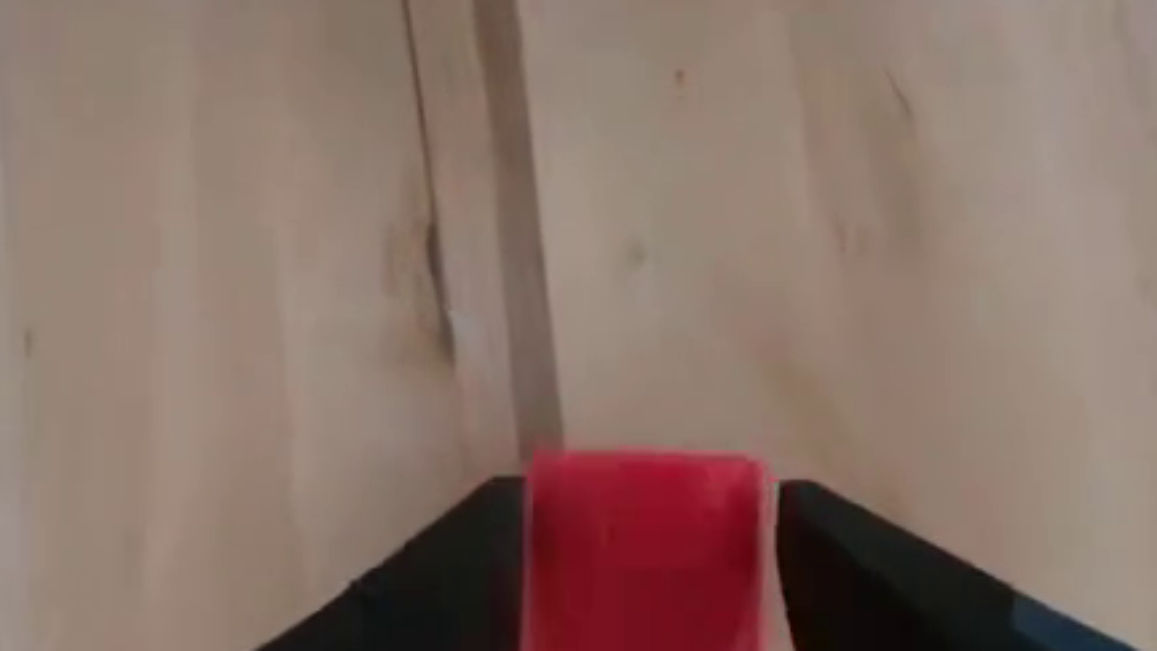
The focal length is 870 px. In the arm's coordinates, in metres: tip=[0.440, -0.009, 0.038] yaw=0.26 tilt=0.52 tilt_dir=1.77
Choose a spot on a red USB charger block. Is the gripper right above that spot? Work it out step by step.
Red USB charger block: at (638, 604)
Going straight down, the gripper lands at: (663, 523)
Error right in the image ≈ -0.004 m
Error up in the image ≈ -0.010 m
Image right, in the arm's axes = (cos(yaw), sin(yaw)) = (cos(0.26), sin(0.26)) = (0.966, 0.257)
Image up, in the arm's axes = (-sin(yaw), cos(yaw)) = (-0.257, 0.966)
Move = error right · image right + error up · image up = -0.004 · (0.966, 0.257) + (-0.010) · (-0.257, 0.966) = (-0.001, -0.011) m
Target = tip + move = (0.440, -0.009) + (-0.001, -0.011) = (0.439, -0.020) m
Length of the move = √((-0.001)² + (-0.011)²) = 0.011 m
Lined up (within 0.02 m)? 0.011 < 0.02, so yes
